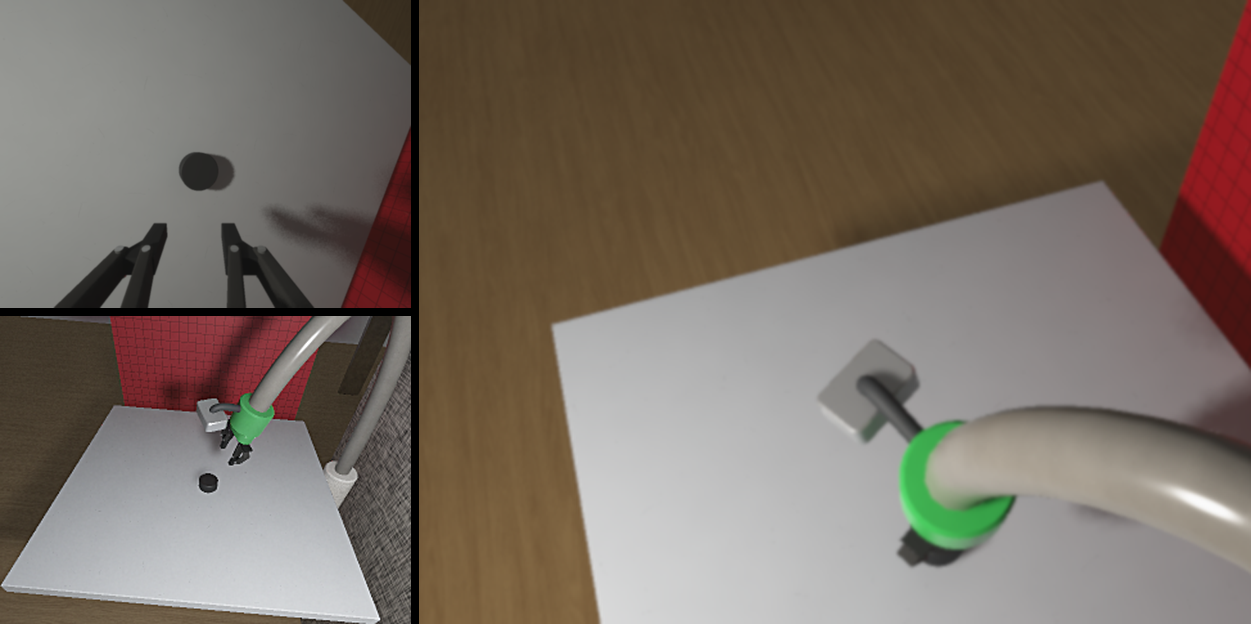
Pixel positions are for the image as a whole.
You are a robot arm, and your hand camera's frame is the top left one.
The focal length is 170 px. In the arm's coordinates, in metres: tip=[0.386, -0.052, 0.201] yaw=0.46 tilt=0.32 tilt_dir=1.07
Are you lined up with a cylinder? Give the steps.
Cylinder: at (198, 171)
Going straight down, the gripper lands at: (177, 189)
Gap right in the image ≈ 0.025 m
Gap up in the image ≈ 0.029 m
Image right, in the arm's axes = (cos(yaw), sin(yaw)) = (cos(0.46), sin(0.46)) = (0.896, 0.444)
Image up, in the arm's axes = (-sin(yaw), cos(yaw)) = (-0.444, 0.896)
Move = gap right · image right + gap up · image up = 0.025 · (0.896, 0.444) + 0.029 · (-0.444, 0.896) = (0.010, 0.037) m
Target = tip + move = (0.386, -0.052) + (0.010, 0.037) = (0.396, -0.015) m
Distance to move = √(0.010² + 0.037²) = 0.038 m
Lined up (within 0.02 m)? 0.038 ≥ 0.02, so no
